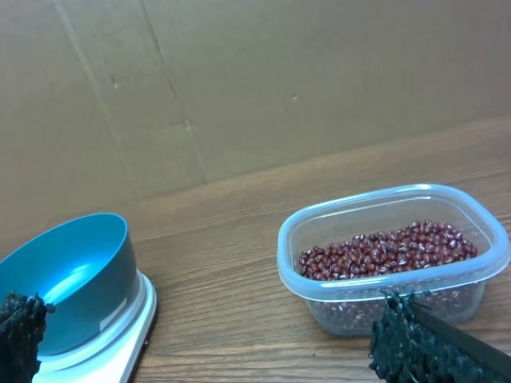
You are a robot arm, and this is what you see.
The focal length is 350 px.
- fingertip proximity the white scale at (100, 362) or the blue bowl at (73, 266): the white scale
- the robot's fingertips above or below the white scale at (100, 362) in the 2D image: above
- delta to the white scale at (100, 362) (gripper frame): left by 4.1 inches, down by 7.9 inches and forward by 5.8 inches
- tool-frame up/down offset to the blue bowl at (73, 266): down by 7.4 inches
